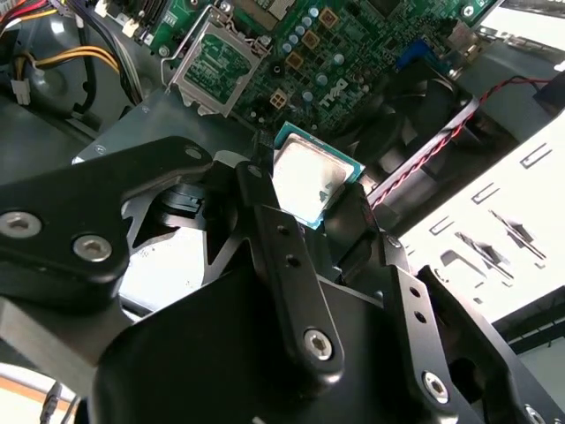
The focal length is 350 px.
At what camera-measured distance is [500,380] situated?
0.087m

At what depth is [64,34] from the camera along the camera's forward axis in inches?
10.61

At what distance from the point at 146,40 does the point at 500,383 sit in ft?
0.947

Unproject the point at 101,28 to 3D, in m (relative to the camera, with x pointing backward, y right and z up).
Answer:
(-0.250, -0.130, 0.131)

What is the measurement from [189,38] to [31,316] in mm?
240

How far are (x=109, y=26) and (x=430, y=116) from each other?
23.4cm

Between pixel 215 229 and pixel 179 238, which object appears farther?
pixel 179 238

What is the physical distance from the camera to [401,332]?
0.265ft

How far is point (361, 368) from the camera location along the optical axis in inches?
2.86

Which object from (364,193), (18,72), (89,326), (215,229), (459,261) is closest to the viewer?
(89,326)

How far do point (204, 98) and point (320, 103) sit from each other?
91mm

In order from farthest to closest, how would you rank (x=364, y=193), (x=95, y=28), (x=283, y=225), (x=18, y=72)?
(x=18, y=72) > (x=95, y=28) > (x=364, y=193) > (x=283, y=225)

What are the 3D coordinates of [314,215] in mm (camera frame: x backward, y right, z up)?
(-155, 15, -2)

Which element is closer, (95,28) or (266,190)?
(266,190)

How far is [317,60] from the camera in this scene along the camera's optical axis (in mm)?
260

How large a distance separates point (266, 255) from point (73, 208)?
0.138 ft

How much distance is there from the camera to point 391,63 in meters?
0.259

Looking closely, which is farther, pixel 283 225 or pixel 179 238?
pixel 179 238

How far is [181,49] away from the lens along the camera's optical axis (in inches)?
9.85

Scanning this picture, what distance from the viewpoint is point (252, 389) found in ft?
0.199

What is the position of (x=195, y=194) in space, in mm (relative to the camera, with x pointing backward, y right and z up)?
(-109, -27, 5)

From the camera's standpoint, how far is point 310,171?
0.468 feet

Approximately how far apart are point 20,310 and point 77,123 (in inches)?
11.82
